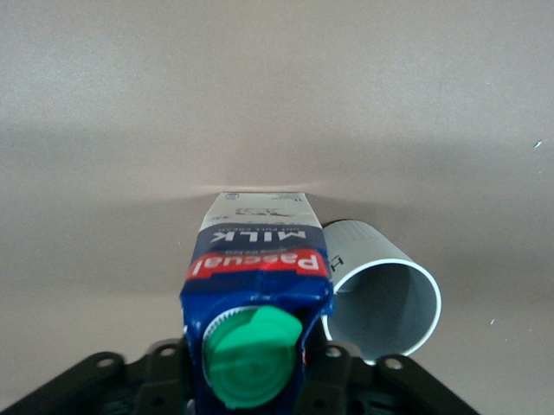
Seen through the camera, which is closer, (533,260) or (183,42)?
(183,42)

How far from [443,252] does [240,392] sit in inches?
10.76

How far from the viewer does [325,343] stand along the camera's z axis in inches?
4.82

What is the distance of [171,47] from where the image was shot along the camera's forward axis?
25.6cm

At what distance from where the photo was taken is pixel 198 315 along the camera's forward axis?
4.41 inches

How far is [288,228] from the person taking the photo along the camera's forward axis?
0.574 ft

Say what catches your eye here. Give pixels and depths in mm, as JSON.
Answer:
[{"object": "milk", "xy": [255, 276], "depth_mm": 120}]

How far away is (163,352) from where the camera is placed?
11.7cm

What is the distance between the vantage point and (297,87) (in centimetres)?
27.1

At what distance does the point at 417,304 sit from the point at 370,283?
0.07 m

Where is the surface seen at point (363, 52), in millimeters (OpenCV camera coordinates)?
(68, -128, 267)

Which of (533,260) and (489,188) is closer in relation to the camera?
(489,188)

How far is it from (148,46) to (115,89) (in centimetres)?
4.2

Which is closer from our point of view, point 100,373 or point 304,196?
point 100,373

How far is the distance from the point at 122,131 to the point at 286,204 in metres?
0.15

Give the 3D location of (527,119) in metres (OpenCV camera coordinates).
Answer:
(0.218, -0.081, 0.293)

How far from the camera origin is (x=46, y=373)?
32.8cm

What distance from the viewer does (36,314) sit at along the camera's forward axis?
310 millimetres
